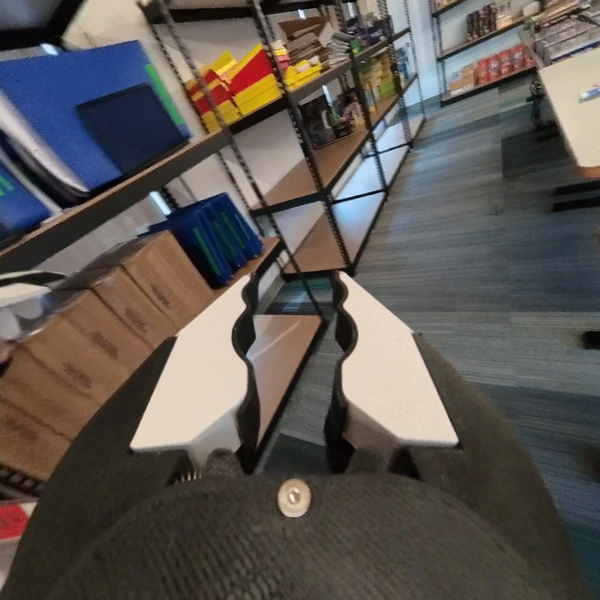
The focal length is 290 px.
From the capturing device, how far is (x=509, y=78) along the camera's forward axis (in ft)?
13.512

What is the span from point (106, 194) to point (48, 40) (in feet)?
3.185

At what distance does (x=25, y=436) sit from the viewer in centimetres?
73.8

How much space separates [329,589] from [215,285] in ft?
4.191

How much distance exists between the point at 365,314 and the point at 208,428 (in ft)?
0.205

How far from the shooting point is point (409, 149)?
3.474 meters

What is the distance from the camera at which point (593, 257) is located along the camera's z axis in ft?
4.506

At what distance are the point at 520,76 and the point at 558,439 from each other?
17.489 ft

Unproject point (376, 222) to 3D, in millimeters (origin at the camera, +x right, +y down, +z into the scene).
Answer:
(686, -695, 2573)

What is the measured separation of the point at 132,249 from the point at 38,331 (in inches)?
15.16

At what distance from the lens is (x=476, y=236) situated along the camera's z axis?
184.8 cm

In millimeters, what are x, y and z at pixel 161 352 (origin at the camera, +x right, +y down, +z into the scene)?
(-42, 16, 87)

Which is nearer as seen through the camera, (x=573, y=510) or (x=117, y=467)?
(x=117, y=467)

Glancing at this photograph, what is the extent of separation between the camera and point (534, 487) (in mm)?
55

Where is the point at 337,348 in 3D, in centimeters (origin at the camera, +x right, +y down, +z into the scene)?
(21.3, 27.9, 161.5)

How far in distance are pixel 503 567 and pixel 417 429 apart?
0.082 ft

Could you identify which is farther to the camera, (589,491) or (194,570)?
(589,491)

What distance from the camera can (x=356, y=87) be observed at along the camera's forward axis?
7.553 feet

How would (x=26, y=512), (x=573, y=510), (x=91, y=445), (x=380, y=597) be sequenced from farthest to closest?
(x=573, y=510) > (x=26, y=512) > (x=91, y=445) > (x=380, y=597)

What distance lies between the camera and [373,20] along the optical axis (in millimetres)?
3766

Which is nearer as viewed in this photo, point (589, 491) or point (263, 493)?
point (263, 493)

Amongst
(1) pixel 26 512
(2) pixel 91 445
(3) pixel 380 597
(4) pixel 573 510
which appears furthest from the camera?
(4) pixel 573 510

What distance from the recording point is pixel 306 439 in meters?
1.280
